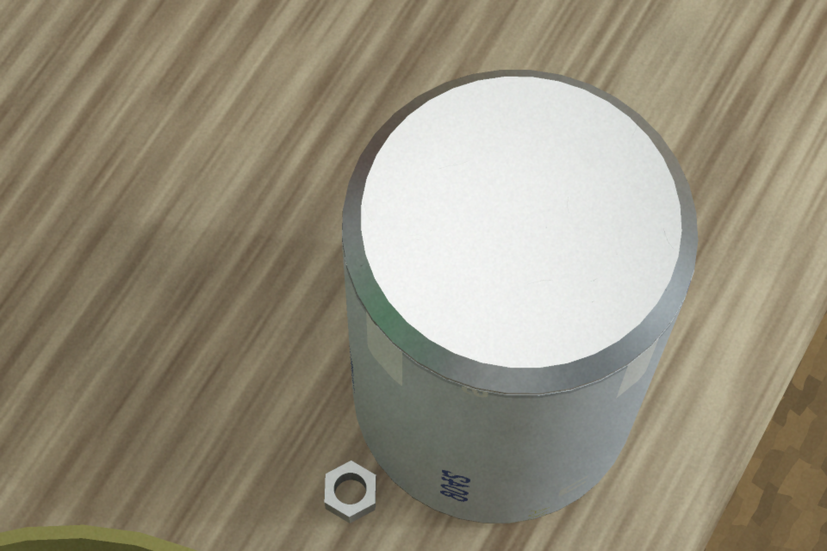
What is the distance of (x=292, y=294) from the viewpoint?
466mm

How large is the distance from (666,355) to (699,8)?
109 millimetres

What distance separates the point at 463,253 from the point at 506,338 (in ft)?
0.067

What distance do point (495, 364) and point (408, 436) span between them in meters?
0.059

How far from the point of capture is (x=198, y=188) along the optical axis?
47.8 cm

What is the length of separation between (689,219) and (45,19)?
0.740ft

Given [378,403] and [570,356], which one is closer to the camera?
[570,356]

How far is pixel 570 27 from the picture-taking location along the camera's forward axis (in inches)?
19.65

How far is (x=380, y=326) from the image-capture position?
1.144 feet

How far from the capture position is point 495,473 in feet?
1.298

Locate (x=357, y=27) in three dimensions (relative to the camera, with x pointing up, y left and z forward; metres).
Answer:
(0.072, 0.016, 0.498)

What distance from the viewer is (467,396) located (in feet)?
1.150

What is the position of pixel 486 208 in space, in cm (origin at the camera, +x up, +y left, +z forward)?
(1.4, -1.5, 35.5)

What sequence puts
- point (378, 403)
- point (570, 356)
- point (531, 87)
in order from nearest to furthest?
point (570, 356), point (531, 87), point (378, 403)

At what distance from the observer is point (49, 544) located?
0.380 m

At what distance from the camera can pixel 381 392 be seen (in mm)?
386

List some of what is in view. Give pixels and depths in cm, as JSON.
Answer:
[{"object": "can", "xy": [510, 288], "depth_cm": 34.8}]

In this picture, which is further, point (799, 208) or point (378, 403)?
point (799, 208)
